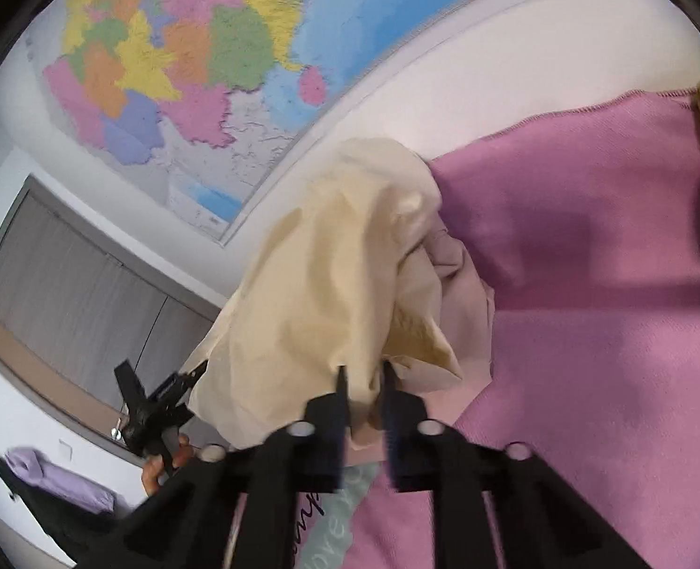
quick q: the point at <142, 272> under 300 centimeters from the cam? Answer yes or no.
yes
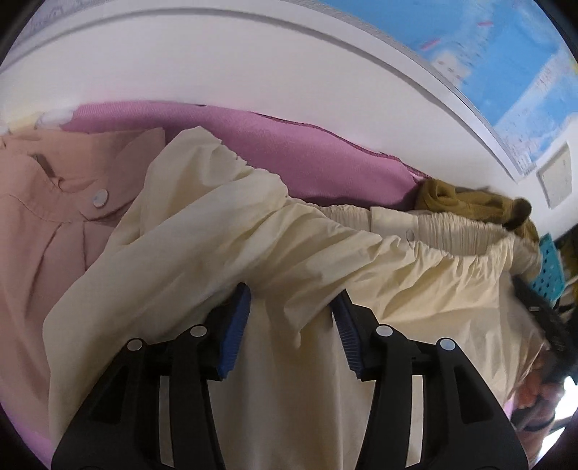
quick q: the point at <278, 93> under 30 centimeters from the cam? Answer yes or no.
yes
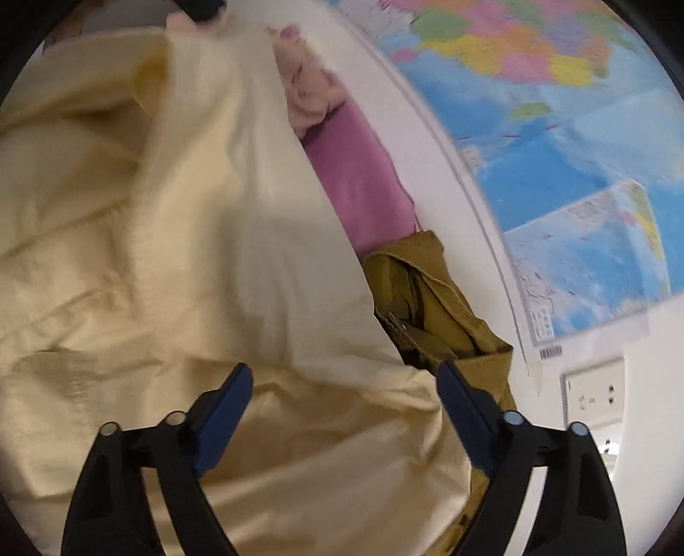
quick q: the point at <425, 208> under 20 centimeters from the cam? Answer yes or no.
no
